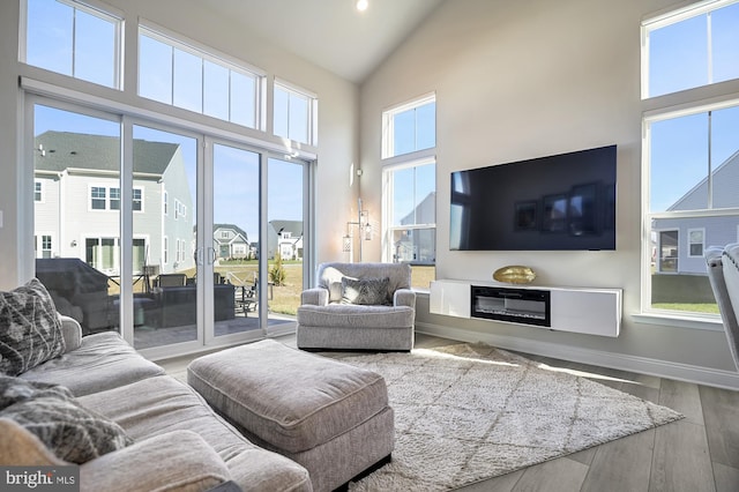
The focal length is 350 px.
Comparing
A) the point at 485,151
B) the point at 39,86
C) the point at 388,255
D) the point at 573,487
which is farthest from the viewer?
the point at 388,255

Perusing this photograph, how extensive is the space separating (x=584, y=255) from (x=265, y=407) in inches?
122

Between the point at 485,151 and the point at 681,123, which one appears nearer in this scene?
the point at 681,123

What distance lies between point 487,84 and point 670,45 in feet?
5.07

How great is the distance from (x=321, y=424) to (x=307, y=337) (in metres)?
2.24

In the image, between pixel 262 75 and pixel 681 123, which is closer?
pixel 681 123

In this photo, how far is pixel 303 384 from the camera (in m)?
1.51

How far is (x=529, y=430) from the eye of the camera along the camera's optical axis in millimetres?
1970

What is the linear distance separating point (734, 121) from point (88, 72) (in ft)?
17.0

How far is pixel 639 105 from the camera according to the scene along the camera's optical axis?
2.97 metres

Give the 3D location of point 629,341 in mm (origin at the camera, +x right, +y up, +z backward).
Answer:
(2253, -824, -3012)

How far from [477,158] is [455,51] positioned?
4.44ft

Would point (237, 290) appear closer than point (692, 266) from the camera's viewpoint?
No

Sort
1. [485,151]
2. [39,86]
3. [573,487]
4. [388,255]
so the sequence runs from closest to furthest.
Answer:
[573,487] < [39,86] < [485,151] < [388,255]

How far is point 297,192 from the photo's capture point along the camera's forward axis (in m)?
4.63

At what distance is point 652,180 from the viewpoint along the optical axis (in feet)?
9.84

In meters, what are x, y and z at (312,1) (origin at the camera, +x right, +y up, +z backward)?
(-0.62, 2.63, -3.75)

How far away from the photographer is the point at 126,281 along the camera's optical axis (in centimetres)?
312

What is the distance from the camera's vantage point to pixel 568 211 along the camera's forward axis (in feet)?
10.8

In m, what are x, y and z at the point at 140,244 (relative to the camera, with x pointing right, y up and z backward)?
(-2.13, 0.02, -3.24)

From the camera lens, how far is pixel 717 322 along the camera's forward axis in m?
2.64

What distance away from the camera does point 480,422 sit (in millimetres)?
2062

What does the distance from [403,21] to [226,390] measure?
4582 millimetres
